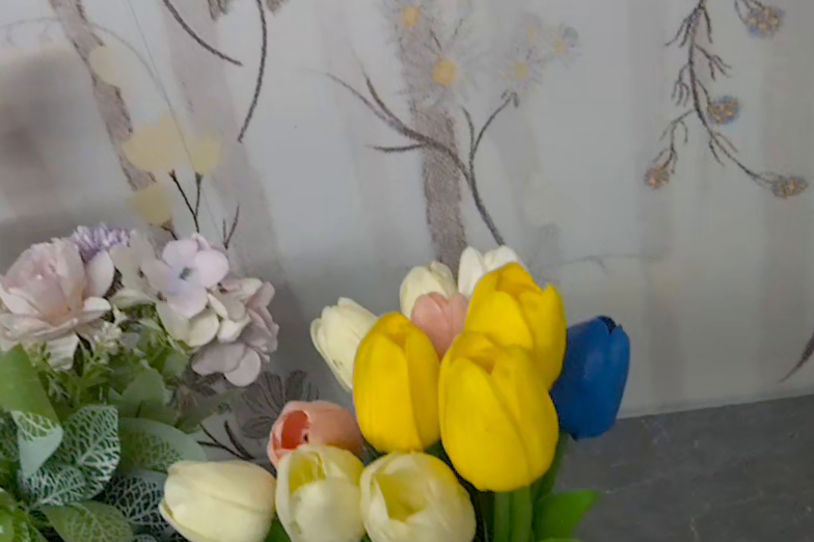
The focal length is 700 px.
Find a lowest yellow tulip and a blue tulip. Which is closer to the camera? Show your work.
Lowest yellow tulip: pixel (500, 424), depth ≈ 20.6 cm
Blue tulip: pixel (590, 385), depth ≈ 25.9 cm
Compare the depths: 20.6 < 25.9
Answer: lowest yellow tulip
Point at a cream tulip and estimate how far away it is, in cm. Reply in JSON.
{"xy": [320, 471], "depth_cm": 22.8}
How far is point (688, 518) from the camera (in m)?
0.558
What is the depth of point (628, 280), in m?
0.622
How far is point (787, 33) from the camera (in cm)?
51.2
